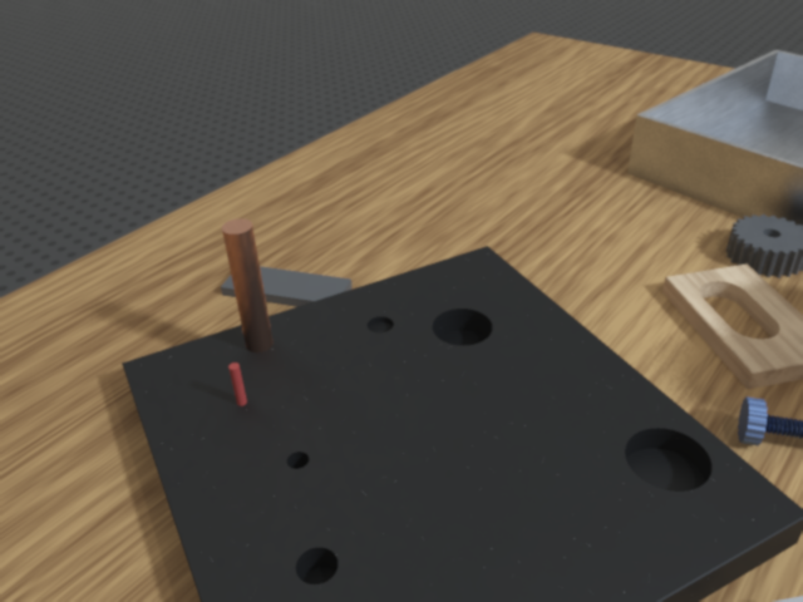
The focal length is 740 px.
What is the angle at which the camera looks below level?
36°
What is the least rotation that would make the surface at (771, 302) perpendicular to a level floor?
90°
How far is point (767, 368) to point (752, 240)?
10 cm
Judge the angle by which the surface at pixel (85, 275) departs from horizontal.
0°
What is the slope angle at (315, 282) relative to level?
0°
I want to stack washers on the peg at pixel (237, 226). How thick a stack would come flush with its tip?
6 cm
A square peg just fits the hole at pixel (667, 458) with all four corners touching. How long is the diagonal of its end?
3 cm
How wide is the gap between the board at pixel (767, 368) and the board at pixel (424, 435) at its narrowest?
5 cm
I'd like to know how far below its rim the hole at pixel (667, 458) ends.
1 cm
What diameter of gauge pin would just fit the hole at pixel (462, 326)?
3 cm
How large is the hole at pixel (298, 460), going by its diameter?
1 cm
